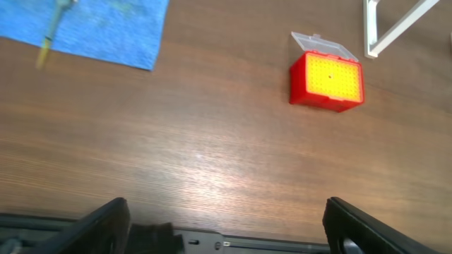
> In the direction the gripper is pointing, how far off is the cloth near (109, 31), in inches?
13.6 inches
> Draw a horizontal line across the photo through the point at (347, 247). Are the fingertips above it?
yes
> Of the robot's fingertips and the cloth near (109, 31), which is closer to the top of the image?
the cloth near (109, 31)
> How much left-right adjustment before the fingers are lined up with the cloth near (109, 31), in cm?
21.8 centimeters left
